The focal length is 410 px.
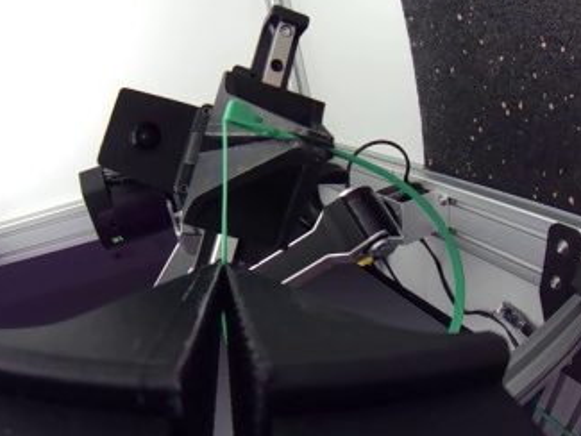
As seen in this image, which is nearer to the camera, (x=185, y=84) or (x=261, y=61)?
(x=261, y=61)

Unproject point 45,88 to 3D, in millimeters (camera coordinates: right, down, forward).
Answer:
(-452, -234, 628)

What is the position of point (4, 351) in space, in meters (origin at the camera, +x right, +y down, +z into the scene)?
(-0.031, 0.016, 0.036)

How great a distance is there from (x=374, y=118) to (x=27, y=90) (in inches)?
24.68

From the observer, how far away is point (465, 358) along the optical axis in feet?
0.143

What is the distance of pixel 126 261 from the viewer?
109.62 inches

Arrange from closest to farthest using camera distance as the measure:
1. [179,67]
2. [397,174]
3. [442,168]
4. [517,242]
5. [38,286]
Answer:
[517,242] → [442,168] → [397,174] → [179,67] → [38,286]

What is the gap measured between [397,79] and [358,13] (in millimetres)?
123

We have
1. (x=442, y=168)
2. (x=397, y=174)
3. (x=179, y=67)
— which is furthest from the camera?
(x=179, y=67)

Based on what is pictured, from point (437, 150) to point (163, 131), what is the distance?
0.401 meters

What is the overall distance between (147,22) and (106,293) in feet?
7.992

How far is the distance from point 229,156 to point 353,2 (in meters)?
0.526

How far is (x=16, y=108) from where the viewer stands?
0.614 meters

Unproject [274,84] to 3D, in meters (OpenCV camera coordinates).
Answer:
(-0.007, -0.063, 0.186)

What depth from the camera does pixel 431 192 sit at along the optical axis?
496mm

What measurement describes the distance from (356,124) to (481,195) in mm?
312

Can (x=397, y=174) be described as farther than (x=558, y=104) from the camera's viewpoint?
Yes

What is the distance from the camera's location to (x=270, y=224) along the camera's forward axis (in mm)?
172

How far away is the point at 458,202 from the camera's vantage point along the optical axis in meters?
0.464

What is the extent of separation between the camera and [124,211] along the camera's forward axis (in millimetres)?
242

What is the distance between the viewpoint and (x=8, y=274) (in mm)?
2467

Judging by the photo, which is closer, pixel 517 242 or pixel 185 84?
pixel 517 242

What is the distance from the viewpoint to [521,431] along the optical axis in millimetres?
33
